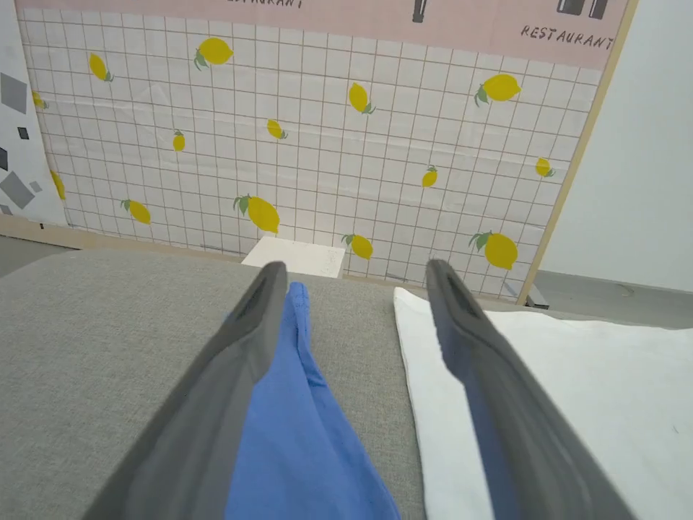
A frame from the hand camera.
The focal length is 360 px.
The white box @ (297, 256) sits 0.858 metres from the camera.
The lemon-print panel @ (315, 144) has a depth from the camera of 0.796 metres.
Point (61, 29) appears at a camera distance of 0.727 metres.
